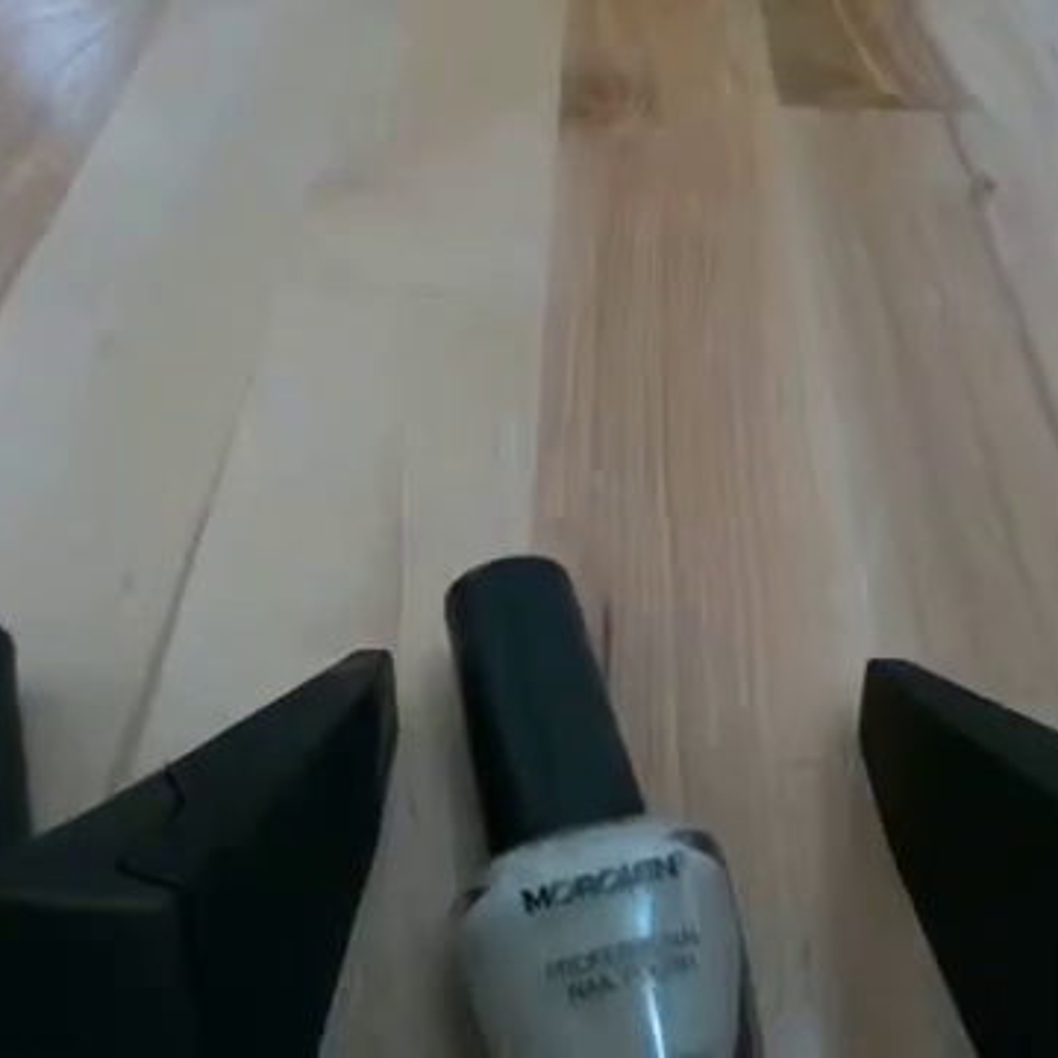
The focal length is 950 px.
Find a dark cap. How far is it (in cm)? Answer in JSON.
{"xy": [553, 774], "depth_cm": 9.4}
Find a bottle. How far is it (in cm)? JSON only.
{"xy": [601, 915], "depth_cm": 8.4}
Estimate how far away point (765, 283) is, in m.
0.161
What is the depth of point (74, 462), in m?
0.137
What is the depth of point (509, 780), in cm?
9.5
